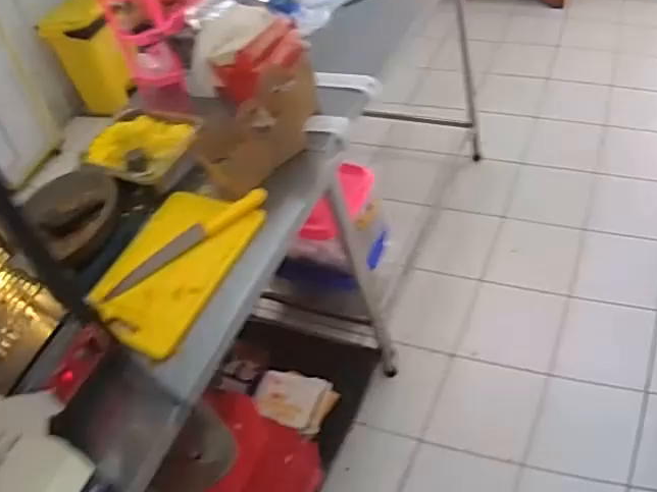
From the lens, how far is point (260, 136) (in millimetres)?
1198

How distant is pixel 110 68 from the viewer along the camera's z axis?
3.115 m

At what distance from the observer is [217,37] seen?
143.9 cm

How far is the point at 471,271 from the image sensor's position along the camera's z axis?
208.8 cm

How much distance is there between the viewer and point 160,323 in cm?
107.9

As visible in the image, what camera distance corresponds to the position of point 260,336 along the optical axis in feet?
5.991

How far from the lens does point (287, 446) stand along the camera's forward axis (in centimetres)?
141.9

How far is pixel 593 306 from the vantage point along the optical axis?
1927 mm

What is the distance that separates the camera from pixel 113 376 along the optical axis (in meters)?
1.034
